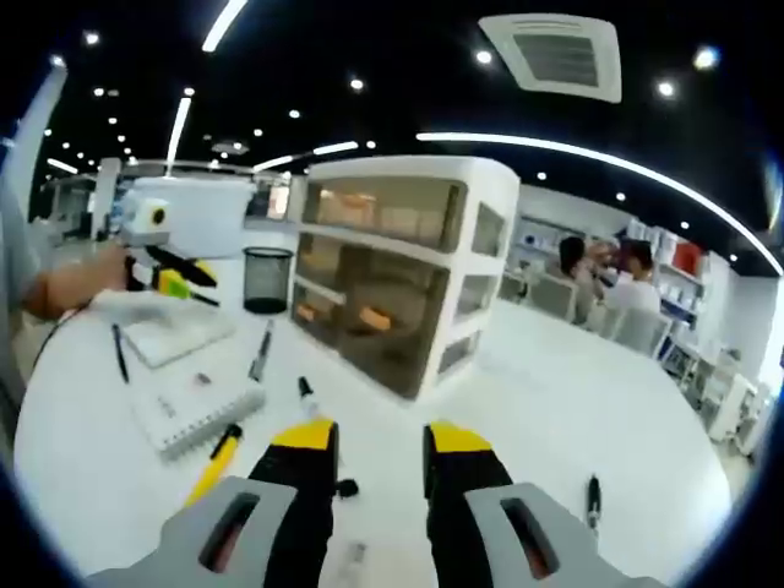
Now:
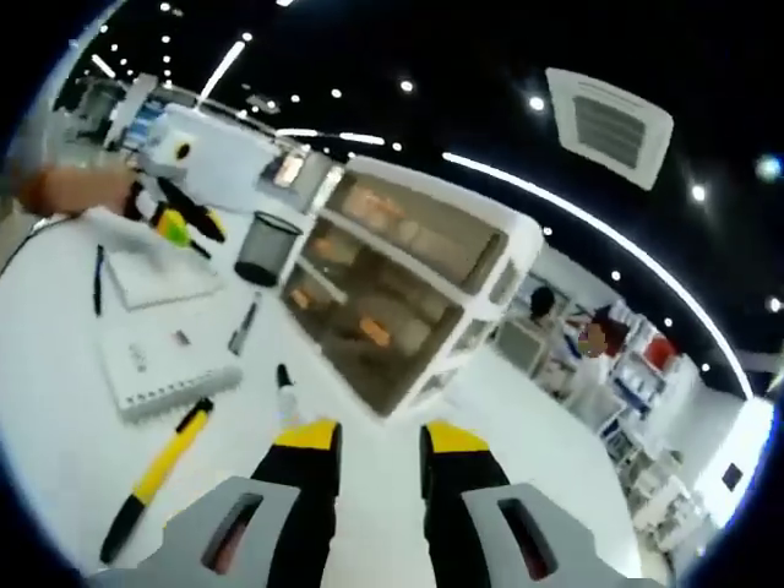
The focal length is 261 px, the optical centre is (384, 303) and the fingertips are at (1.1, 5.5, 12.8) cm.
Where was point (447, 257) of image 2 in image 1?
[420, 226]
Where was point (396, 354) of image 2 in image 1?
[402, 335]
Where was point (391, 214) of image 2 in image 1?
[361, 206]
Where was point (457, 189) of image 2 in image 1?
[411, 158]
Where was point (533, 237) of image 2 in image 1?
[503, 178]
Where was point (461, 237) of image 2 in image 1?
[425, 202]
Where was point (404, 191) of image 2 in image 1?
[365, 180]
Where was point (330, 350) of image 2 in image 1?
[347, 352]
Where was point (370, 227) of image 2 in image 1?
[346, 224]
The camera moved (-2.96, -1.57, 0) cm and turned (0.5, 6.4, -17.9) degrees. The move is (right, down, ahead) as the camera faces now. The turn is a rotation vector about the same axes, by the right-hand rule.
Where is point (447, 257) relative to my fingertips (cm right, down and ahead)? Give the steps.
In image 1: (420, 226)
Lens distortion: small
With the camera's turn undone = (420, 226) rotated by (-0.5, -6.4, 17.9) degrees = (412, 240)
Shift in x = 412 - 447 = -35 px
Pixels from centre = 412 - 384 = 28 px
Depth = (focal length * move right - pixels from centre * move ahead) / shift = (261 * (-2.96) - 28 * 0) / (-35) = (-772.56 - 0) / (-35) = -772.56 / (-35) = 22.1 cm
Right of the camera ~ 5.6 cm
Down from the camera ~ -4.0 cm
From the fingertips = (right, down, depth) - fingertips = (5.6, -4.0, 22.1) - (1.1, 5.5, 12.8) = (4.5, -9.5, 9.3) cm
Between the fingers? no
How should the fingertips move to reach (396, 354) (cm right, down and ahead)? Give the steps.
In image 1: (402, 335)
Lens distortion: small
With the camera's turn undone = (402, 335) rotated by (-0.5, -6.4, 17.9) degrees = (362, 337)
Shift in x = 362 - 396 = -34 px
Pixels from centre = 362 - 384 = -22 px
Depth = (focal length * move right - pixels from centre * move ahead) / shift = (261 * (-2.96) - (-22) * 0) / (-34) = (-772.56 - 0) / (-34) = -772.56 / (-34) = 22.7 cm
Right of the camera = (x - centre x) * depth / focal length = (396 - 384) * 22.7 / 261 = 1.0 cm
Down from the camera = (y - centre y) * depth / focal length = (354 - 303) * 22.7 / 261 = 4.4 cm
From the fingertips = (right, down, depth) - fingertips = (1.0, 4.4, 22.7) - (1.1, 5.5, 12.8) = (-0.1, -1.1, 9.9) cm
Between the fingers? no
